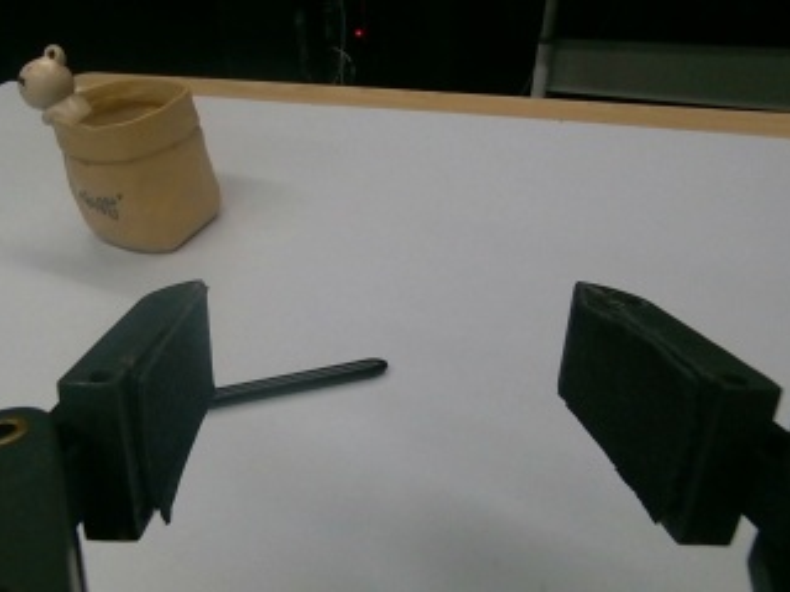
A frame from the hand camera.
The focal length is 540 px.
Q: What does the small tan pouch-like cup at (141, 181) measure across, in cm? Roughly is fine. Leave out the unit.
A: 8
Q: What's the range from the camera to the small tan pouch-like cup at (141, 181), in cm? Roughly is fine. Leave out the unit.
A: 28
